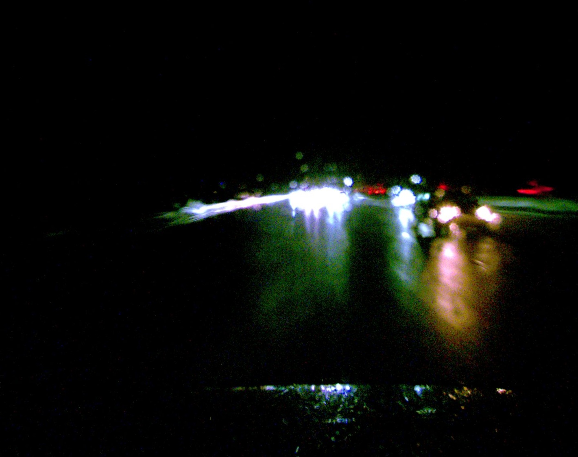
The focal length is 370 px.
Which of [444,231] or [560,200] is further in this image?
[560,200]

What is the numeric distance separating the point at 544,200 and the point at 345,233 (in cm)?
1198

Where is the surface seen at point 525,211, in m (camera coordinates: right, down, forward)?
(12.87, -0.91, 20.33)

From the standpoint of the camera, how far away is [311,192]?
6495cm

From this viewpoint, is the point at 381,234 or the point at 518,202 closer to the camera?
the point at 381,234

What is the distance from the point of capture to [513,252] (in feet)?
31.1

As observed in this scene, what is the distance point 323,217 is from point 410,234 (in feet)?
32.0

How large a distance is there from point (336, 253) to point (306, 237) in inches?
140

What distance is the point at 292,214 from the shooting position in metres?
26.7

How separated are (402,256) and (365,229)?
5.96 metres

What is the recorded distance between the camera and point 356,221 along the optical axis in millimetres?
19493

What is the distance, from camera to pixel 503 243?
1089 centimetres

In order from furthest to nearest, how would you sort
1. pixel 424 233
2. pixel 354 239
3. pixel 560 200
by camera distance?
pixel 560 200, pixel 424 233, pixel 354 239

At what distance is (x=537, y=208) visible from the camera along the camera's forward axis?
19.6m

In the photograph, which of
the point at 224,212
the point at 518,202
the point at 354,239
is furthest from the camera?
the point at 224,212

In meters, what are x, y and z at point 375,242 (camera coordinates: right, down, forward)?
(2.73, 0.44, 11.76)

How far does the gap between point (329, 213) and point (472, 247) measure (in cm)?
1705

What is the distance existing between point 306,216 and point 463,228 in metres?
11.2

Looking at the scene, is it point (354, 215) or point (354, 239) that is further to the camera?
point (354, 215)

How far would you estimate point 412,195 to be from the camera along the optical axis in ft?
52.8

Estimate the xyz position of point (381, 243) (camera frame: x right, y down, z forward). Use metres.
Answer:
(2.86, 0.46, 11.55)

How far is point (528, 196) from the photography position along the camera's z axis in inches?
850

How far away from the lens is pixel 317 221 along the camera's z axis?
20.3 m
